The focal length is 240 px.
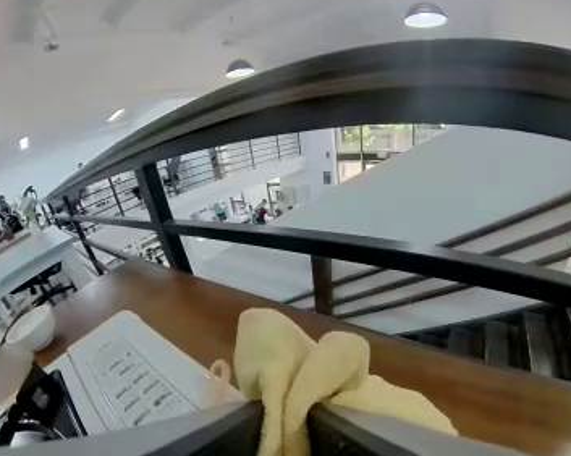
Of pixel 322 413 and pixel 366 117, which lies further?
pixel 366 117

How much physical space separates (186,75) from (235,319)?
5.979 meters

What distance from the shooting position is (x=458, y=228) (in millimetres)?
1477

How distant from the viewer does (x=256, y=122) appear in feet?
1.039

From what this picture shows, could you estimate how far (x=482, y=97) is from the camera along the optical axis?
0.173 m

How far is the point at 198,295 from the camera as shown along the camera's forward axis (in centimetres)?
38.1

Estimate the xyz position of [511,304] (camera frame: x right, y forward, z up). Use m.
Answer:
(1.545, 1.254, -0.438)

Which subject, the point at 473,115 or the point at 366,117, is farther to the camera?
the point at 366,117

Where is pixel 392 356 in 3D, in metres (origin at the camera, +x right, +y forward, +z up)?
(0.112, 0.217, -0.129)

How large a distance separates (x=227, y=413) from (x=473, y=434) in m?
0.206

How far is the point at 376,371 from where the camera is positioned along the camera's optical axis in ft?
0.668

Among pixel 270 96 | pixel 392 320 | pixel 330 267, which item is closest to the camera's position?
pixel 270 96

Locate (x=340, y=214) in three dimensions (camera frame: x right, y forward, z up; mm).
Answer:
(446, 2004, 119)

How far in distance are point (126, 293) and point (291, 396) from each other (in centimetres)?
46.6

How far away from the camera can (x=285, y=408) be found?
0.081m

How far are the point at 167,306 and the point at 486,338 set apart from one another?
185.2cm

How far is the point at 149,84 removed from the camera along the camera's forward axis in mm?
4431

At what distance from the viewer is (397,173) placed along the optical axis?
166.8cm

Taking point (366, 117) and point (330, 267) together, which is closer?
point (366, 117)

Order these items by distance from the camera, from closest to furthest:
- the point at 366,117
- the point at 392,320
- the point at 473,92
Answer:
the point at 473,92
the point at 366,117
the point at 392,320

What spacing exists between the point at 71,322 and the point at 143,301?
0.161 meters

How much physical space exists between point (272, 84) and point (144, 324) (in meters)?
0.365

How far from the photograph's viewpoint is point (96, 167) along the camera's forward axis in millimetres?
698
